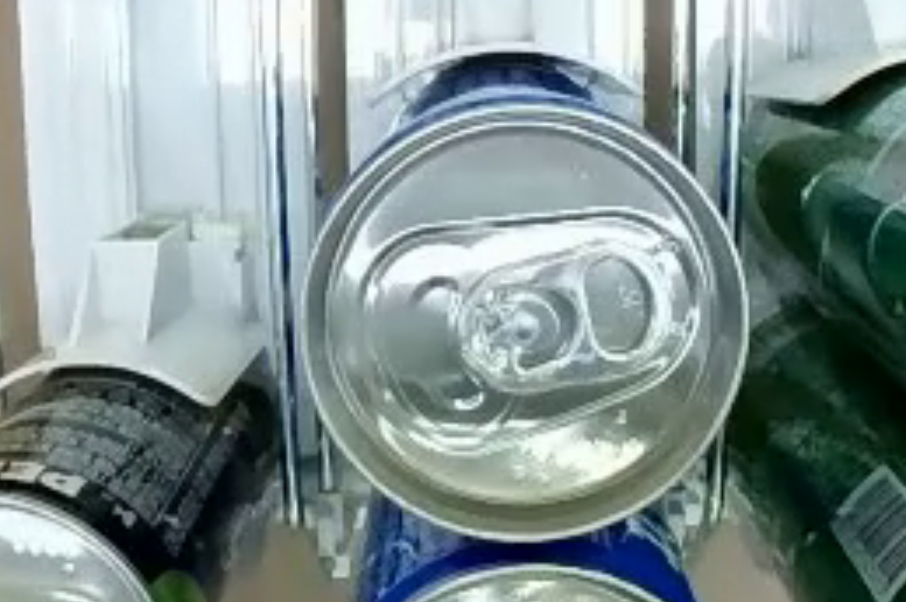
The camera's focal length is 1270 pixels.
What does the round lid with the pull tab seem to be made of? Shiny silver metal
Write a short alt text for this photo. Close-up of drinks in clear rack lanes
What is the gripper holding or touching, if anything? Nothing; no gripper is visible
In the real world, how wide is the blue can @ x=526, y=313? about 0.050 m
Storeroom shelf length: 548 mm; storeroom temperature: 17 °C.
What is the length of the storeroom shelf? 548 mm
